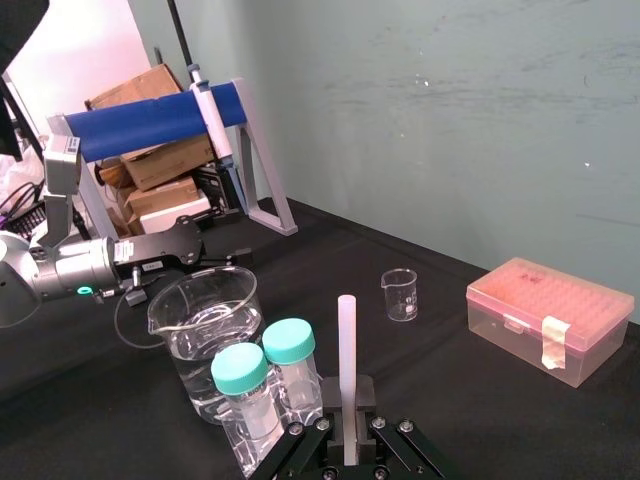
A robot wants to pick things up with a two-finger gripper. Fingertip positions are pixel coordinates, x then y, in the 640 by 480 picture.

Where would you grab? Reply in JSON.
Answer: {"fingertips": [[374, 300], [427, 297]]}

